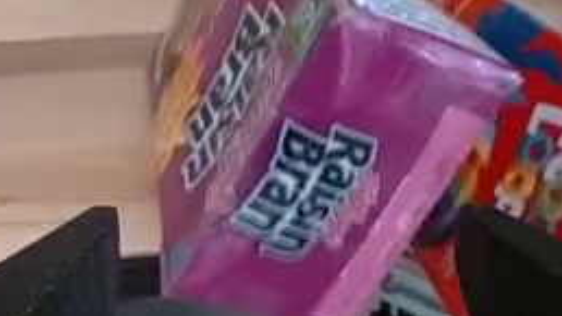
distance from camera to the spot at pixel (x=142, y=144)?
I'd estimate 260 mm.

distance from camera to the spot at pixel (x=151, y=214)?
I'd estimate 276 mm.

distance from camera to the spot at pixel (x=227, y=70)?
I'd estimate 166 mm.

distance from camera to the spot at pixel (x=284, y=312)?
I'd estimate 147 mm.

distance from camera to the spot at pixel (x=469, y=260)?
I'd estimate 106 mm.

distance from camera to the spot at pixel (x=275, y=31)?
I'd estimate 149 mm.

